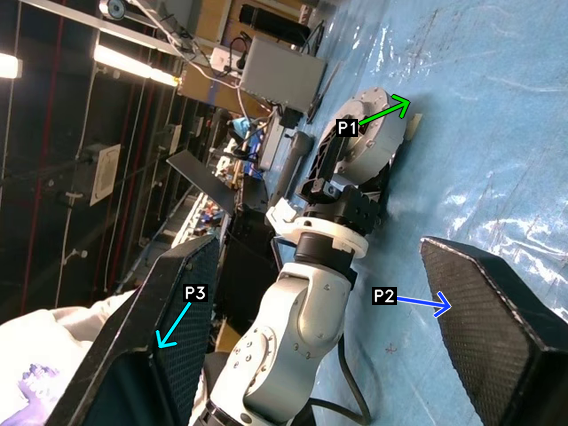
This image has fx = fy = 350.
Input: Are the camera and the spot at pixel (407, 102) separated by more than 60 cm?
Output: No.
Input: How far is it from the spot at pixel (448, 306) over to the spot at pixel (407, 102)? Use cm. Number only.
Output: 27.2
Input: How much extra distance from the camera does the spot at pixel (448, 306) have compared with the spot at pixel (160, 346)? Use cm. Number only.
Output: 2.3
